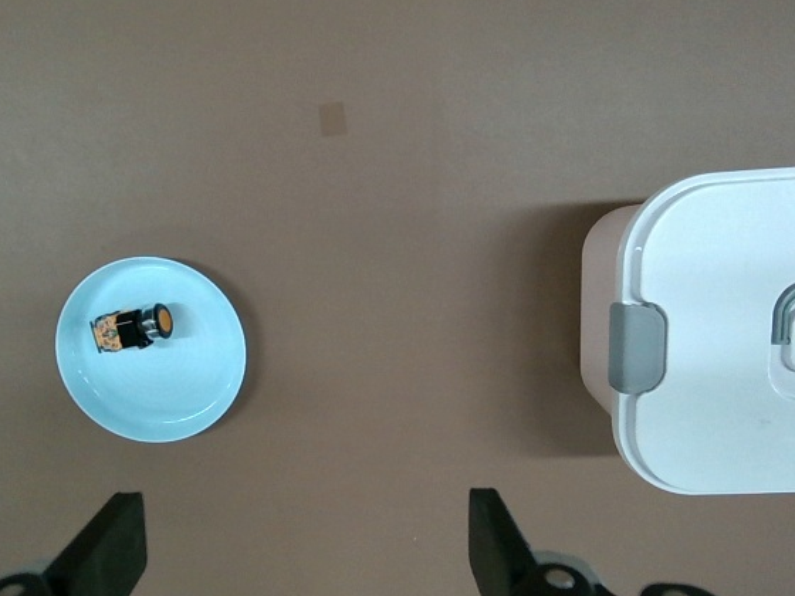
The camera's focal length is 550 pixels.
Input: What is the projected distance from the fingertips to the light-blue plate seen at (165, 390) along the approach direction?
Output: 15.2 in
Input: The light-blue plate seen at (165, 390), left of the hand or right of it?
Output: left
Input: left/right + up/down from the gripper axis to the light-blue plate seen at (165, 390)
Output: left by 6.8 in and down by 2.7 in
